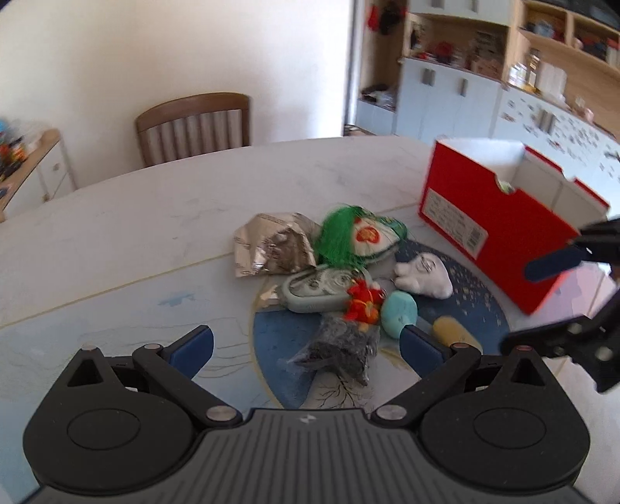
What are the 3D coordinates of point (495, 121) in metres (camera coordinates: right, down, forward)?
(1.355, -0.981, 1.597)

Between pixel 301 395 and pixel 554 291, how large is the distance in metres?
0.336

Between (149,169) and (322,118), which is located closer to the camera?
(149,169)

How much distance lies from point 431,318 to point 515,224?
13.2 centimetres

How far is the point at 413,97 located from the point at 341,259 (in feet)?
8.407

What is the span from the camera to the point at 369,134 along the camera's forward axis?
286.2 cm

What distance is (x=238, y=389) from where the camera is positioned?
0.189m

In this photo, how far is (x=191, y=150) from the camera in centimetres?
103.5

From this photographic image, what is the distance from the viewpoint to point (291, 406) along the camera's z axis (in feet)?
0.597

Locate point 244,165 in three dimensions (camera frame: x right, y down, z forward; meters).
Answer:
(-0.105, -0.157, 0.466)

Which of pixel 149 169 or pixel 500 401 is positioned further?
pixel 149 169

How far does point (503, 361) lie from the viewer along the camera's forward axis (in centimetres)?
7.9

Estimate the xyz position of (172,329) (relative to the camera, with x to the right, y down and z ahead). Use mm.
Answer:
(-114, 61, 223)

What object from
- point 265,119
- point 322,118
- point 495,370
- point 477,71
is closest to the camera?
point 495,370

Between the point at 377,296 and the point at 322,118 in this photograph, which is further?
the point at 322,118

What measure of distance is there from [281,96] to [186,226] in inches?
40.97

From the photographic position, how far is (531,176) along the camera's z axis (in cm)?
40.6

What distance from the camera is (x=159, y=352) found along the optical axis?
0.089 m

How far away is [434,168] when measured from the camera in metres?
0.321

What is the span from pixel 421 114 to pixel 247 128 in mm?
1844

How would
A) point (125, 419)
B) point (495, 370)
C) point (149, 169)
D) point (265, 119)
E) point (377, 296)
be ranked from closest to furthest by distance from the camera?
point (125, 419), point (495, 370), point (377, 296), point (149, 169), point (265, 119)

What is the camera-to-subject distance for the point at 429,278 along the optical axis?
251mm

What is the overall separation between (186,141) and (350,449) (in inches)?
46.49
